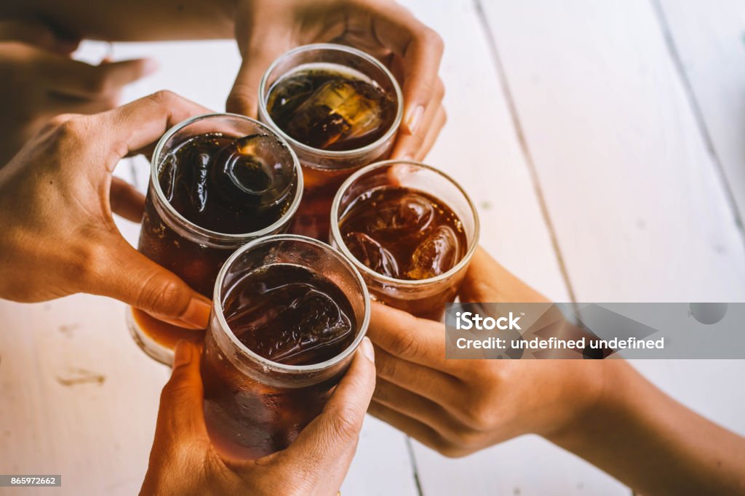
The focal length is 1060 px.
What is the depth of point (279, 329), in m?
0.489
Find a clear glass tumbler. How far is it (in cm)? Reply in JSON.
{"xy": [190, 237], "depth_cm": 50.2}
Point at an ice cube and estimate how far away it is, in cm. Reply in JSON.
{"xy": [290, 322], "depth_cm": 49.1}
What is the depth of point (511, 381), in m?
0.574
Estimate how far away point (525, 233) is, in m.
0.745
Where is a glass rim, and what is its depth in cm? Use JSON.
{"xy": [271, 362], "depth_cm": 45.7}
